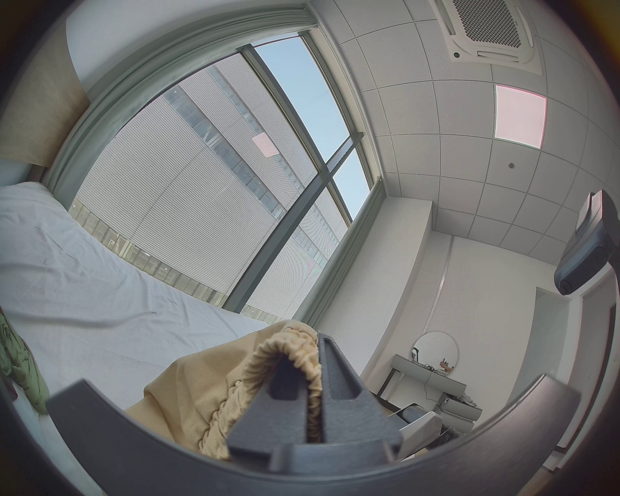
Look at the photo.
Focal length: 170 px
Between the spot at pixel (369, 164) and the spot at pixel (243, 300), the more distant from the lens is the spot at pixel (369, 164).
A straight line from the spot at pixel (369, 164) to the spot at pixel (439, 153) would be 1.08 m long.
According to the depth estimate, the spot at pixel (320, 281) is 1.89 m from the camera.
